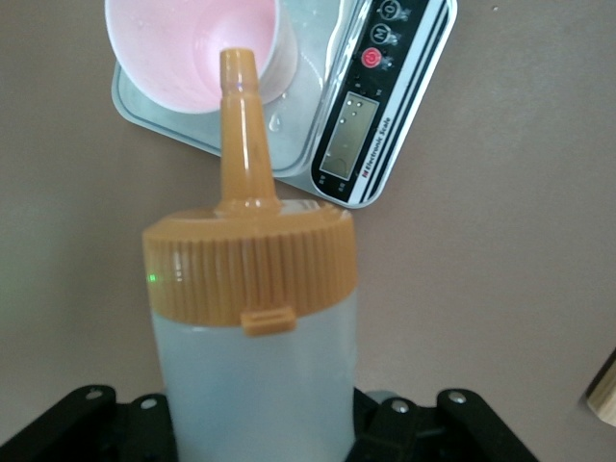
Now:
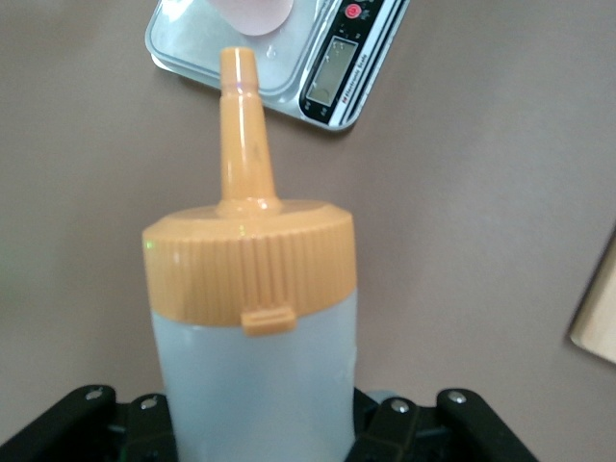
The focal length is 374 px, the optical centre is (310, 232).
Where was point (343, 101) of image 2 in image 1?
[363, 175]
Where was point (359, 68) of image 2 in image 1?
[381, 135]
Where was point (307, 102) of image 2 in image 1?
[321, 175]
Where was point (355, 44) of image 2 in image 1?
[376, 103]
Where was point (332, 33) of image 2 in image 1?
[346, 87]
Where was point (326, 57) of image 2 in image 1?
[341, 119]
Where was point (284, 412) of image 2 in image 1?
moved
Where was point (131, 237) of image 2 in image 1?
[143, 301]
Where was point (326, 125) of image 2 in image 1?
[345, 203]
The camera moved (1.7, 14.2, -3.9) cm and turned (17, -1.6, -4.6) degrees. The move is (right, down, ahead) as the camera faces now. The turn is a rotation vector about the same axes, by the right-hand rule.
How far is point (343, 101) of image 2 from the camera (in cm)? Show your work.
In image 1: (363, 175)
Lens distortion: small
With the camera's turn undone = (363, 175) rotated by (-17, 1.6, 4.6) degrees = (374, 292)
Shift in y = 292 - 101 = 191 px
Pixels from centre = 292 - 232 = 60 px
Depth = (focal length × move down - pixels from centre × move ahead) / shift = (374 × 14.2 - 60 × (-3.9)) / 191 = (5310.8 - (-234)) / 191 = 5544.8 / 191 = 29.0 cm
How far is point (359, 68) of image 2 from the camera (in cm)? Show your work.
In image 1: (381, 135)
Lens distortion: small
With the camera's turn undone = (381, 135) rotated by (-17, 1.6, 4.6) degrees = (393, 254)
Shift in y = 254 - 68 = 186 px
Pixels from centre = 254 - 232 = 22 px
Depth = (focal length × move down - pixels from centre × move ahead) / shift = (374 × 14.2 - 22 × (-3.9)) / 186 = (5310.8 - (-85.8)) / 186 = 5396.6 / 186 = 29.0 cm
